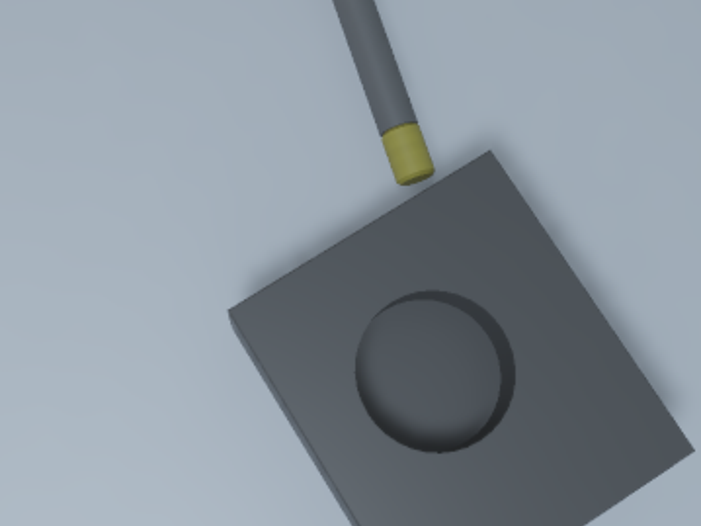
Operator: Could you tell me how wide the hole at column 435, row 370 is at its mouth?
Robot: Around 37 mm
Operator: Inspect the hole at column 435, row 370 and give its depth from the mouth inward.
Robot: Around 16 mm
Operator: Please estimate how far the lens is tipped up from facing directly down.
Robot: Around 11°
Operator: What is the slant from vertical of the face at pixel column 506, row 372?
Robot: Around 3°
